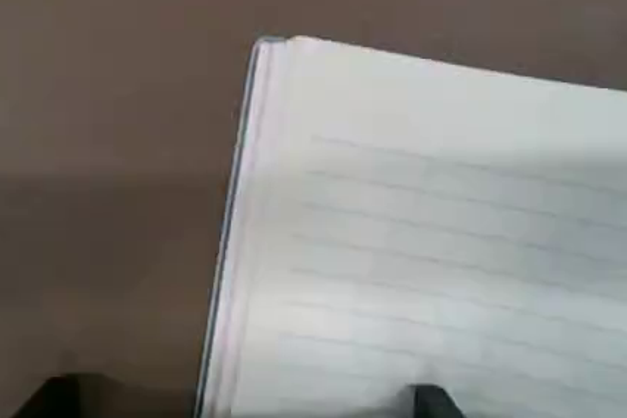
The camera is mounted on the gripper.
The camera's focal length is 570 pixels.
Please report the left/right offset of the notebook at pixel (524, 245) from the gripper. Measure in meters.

0.066 meters to the right.

